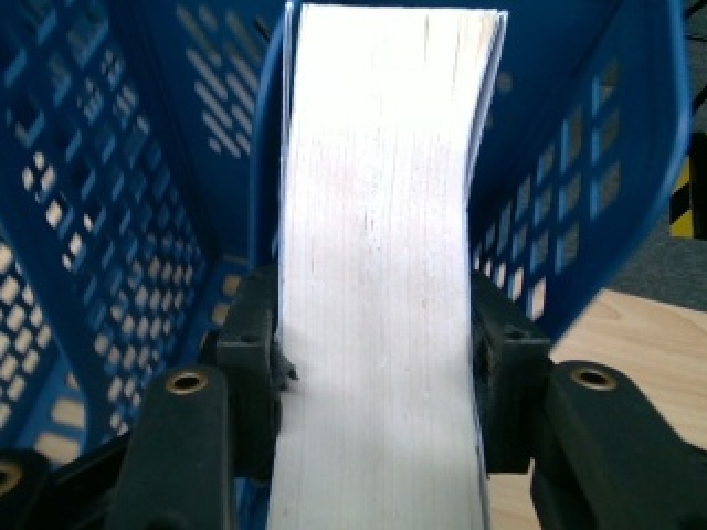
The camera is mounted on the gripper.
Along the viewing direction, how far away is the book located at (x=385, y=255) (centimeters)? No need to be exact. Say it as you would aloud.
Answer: nine centimetres
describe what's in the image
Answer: A black two-jaw gripper is holding a thick book with its white page edges facing the camera, with blue perforated plastic baskets behind it and a light wood surface at lower right.
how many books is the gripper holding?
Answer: just one
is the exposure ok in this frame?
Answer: Mostly, but the top of the white page edges is close to blown out.
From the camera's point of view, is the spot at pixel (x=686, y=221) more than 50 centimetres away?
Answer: yes
